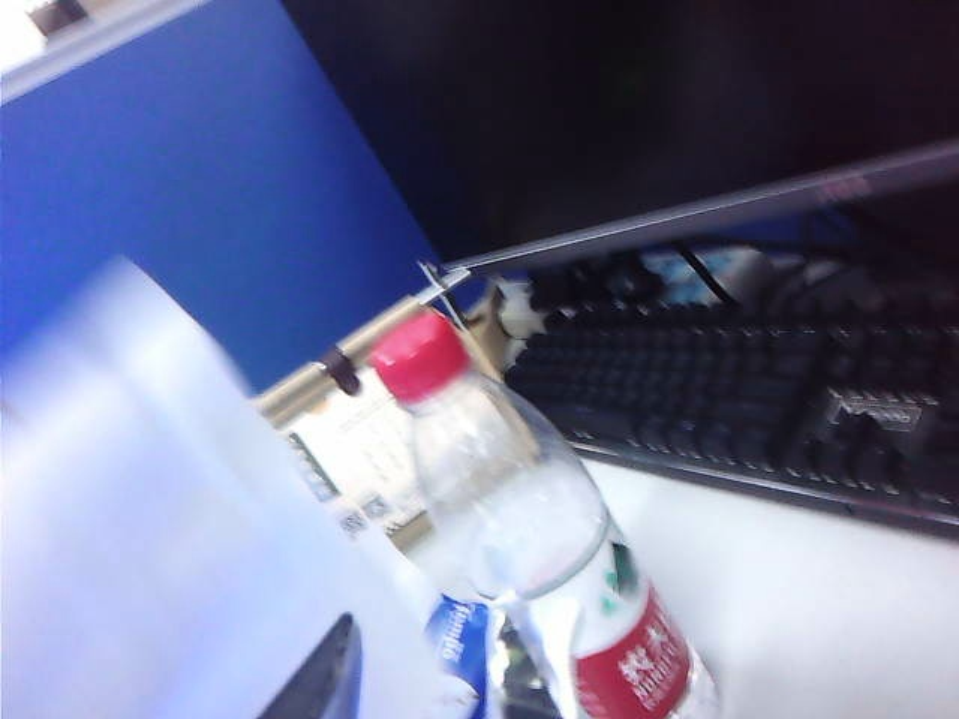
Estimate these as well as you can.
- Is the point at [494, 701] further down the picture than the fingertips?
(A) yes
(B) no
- (A) yes
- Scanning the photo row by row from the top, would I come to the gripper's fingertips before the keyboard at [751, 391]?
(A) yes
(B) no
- (B) no
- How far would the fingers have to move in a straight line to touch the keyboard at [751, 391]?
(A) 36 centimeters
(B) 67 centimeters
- (A) 36 centimeters
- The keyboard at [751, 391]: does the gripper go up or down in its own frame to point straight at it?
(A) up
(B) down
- (B) down
